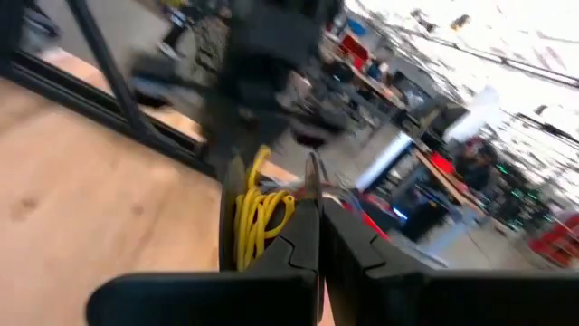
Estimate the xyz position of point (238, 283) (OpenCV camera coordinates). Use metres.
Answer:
(-0.006, 0.014, 0.034)

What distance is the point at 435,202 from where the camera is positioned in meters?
3.273

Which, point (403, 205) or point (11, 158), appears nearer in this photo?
point (11, 158)

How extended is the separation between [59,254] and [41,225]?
0.045 m

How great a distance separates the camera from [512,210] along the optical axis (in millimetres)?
3312

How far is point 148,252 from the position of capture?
1.264ft

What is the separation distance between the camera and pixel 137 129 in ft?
1.787

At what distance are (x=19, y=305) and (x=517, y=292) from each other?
1.245ft

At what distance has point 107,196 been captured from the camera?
0.414 meters

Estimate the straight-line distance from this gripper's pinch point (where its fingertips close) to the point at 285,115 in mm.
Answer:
128

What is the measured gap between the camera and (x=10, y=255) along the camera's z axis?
29.1 cm

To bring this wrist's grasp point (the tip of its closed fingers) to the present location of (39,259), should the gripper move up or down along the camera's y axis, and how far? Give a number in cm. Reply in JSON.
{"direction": "down", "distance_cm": 8.5}

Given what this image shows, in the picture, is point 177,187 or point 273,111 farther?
point 177,187

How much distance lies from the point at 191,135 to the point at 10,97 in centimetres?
30.6

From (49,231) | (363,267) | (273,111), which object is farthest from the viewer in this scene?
(49,231)

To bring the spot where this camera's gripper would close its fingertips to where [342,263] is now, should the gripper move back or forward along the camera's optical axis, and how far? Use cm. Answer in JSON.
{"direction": "back", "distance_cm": 3.8}

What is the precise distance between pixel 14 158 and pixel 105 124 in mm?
163

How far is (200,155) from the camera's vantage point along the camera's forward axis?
605mm

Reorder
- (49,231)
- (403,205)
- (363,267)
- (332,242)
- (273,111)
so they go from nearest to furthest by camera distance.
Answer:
1. (363,267)
2. (332,242)
3. (273,111)
4. (49,231)
5. (403,205)

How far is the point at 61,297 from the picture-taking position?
0.288 metres

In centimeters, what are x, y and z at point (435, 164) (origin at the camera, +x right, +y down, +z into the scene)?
(178.2, 3.7, 349.8)

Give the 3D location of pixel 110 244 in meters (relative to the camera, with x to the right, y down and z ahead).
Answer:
(-0.224, 0.104, 0.363)

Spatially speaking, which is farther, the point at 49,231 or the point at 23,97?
the point at 23,97

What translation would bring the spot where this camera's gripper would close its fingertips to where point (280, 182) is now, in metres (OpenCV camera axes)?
(-0.029, 0.028, 0.534)

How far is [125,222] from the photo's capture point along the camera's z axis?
0.400 metres

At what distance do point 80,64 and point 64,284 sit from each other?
50.1 centimetres

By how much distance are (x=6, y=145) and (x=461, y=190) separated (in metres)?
3.651
